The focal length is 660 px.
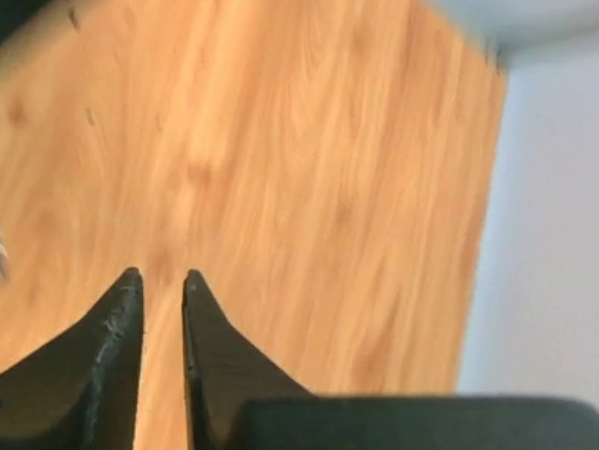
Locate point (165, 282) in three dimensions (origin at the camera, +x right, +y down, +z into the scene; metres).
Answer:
(-0.110, 0.047, 0.527)

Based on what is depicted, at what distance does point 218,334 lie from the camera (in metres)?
0.103

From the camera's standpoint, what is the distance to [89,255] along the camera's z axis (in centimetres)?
47.9

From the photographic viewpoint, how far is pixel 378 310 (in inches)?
28.19

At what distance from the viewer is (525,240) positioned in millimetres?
847

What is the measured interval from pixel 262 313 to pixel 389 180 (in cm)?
22.6

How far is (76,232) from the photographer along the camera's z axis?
47.2cm

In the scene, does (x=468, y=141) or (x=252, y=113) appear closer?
(x=252, y=113)

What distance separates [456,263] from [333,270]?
0.213m

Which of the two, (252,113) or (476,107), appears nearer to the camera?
(252,113)

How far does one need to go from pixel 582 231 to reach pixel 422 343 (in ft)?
0.736

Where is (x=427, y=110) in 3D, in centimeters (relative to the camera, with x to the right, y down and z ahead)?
(14.4, -13.3, 78.8)

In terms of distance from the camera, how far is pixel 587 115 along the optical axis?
33.42 inches

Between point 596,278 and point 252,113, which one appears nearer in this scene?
point 252,113

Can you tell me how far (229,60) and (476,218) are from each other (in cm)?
41.2

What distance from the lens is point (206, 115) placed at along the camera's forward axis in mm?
561

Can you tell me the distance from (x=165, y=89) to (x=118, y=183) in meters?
0.092

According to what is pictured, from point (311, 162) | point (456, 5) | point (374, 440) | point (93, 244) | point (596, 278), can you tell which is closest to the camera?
point (374, 440)

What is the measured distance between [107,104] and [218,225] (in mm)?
144

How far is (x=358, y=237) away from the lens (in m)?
0.698

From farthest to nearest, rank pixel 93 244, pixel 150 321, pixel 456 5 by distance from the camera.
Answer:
pixel 456 5 → pixel 150 321 → pixel 93 244

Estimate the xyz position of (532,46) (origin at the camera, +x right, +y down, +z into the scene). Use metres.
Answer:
(0.302, -0.237, 0.919)

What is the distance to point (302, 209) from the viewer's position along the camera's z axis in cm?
63.9
